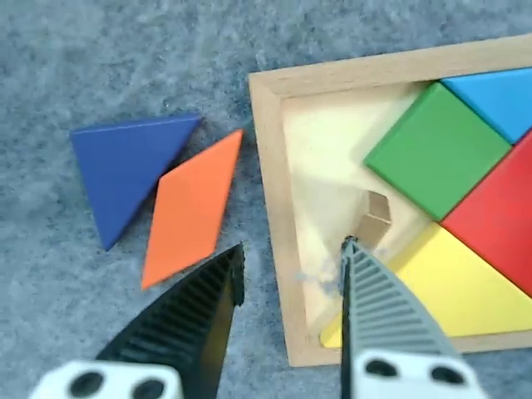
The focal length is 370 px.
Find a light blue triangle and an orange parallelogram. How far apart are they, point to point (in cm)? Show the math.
Light blue triangle: pixel (499, 95), depth ≈ 12.1 cm
Orange parallelogram: pixel (192, 209), depth ≈ 13.8 cm
Gap across the image ≈ 10.8 cm
Depth gap = 13.8 − 12.1 = 1.7 cm
Total distance = √(gap across the image² + depth gap²) = √(10.8² + 1.7²) = 10.9 cm
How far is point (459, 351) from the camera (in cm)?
15.2
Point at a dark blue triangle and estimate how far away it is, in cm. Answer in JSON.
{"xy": [125, 170], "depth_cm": 13.4}
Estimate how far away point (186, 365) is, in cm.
8.1
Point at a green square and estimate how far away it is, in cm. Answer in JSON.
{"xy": [436, 153], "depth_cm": 12.7}
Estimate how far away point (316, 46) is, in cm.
12.8
